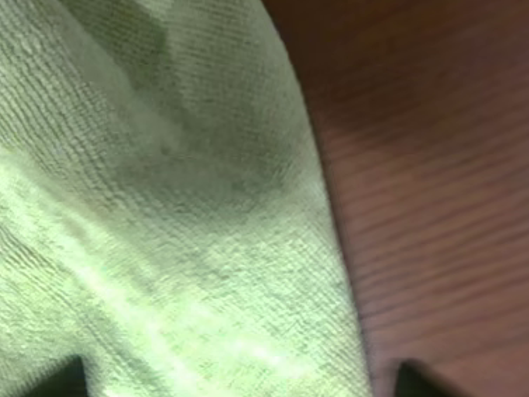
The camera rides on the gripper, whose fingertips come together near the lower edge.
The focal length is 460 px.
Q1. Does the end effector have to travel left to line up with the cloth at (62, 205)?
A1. Yes.

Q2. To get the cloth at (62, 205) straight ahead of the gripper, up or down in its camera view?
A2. up

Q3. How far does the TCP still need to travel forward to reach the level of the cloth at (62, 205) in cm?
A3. 7.5

